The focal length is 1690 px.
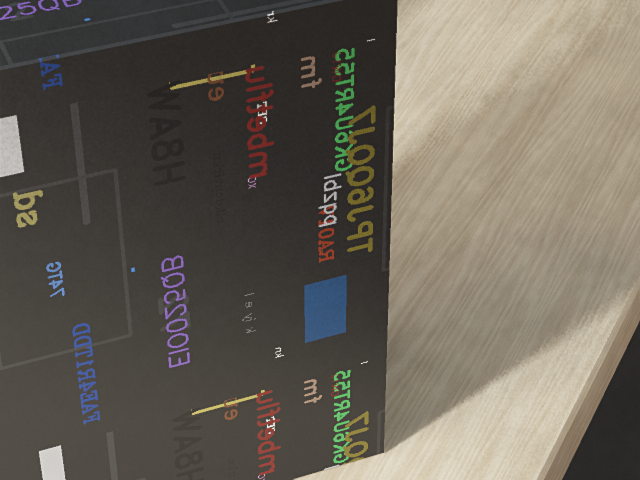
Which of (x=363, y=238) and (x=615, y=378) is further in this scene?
(x=615, y=378)

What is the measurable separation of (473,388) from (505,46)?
0.259 m

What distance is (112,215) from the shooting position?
521 mm

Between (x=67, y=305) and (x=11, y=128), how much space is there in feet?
0.233

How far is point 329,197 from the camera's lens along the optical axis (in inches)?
21.68

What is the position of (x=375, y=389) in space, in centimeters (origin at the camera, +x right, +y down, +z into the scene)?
(2.0, 5.4, 61.2)

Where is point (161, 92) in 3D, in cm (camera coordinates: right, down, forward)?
(-4.7, -4.4, 50.2)

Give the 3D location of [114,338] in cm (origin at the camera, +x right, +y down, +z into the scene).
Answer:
(-6.7, 3.2, 55.1)

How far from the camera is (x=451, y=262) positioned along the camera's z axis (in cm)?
72.6

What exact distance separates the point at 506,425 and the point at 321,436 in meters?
0.077

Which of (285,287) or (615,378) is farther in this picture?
(615,378)

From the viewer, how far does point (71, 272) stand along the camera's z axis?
1.732ft

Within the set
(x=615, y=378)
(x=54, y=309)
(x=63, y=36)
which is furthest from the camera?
(x=615, y=378)

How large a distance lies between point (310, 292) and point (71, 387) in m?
0.086

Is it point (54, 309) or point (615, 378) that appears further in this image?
point (615, 378)

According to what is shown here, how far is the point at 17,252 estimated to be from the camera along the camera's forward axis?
516mm

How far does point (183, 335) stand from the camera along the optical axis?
561mm

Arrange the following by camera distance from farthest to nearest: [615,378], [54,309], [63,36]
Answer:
[615,378] → [54,309] → [63,36]

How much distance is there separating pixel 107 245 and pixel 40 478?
97 mm

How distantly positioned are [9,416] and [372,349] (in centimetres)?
13.0

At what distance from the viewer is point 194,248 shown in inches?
21.31

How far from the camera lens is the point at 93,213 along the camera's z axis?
0.518 meters

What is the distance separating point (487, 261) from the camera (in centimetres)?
72.6
